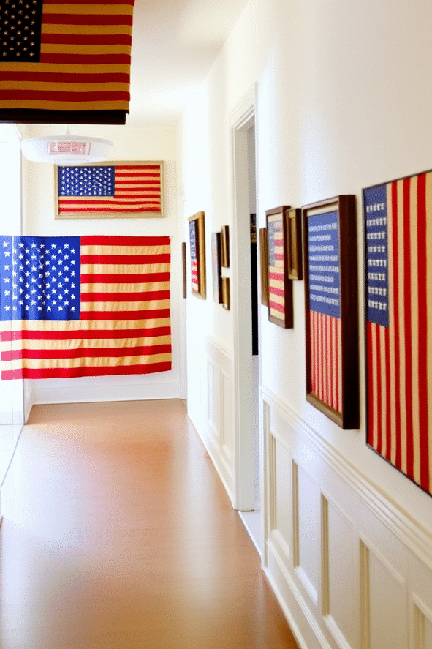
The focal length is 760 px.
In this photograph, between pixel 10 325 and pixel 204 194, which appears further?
pixel 10 325

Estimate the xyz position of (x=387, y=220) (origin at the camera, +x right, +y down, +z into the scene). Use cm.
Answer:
(47, -29, 207)

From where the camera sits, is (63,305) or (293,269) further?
(63,305)

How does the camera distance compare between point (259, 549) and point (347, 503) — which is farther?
point (259, 549)

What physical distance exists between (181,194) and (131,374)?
2085 mm

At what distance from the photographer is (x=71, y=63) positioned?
3543mm

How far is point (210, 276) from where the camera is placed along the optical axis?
5986 mm

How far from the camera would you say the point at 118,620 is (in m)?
3.48

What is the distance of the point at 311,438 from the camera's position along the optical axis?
302 centimetres

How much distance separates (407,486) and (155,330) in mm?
6463

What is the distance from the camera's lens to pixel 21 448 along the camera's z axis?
6463mm

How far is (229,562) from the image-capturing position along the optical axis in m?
4.09

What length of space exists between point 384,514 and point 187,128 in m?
5.49

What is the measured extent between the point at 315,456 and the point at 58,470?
3266 millimetres

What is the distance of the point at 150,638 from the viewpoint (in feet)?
10.9

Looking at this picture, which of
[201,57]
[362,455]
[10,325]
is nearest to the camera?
[362,455]

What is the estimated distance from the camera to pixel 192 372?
24.5 ft

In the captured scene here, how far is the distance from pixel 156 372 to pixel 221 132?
3.90m

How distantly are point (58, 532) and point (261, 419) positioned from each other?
146 centimetres

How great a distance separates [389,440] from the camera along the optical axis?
214 centimetres

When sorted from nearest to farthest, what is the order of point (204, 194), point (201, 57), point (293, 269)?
point (293, 269), point (201, 57), point (204, 194)

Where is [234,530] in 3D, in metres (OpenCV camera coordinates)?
(0.10, 1.19, 4.56)

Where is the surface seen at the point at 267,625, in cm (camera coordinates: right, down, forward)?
(22, 130, 343)
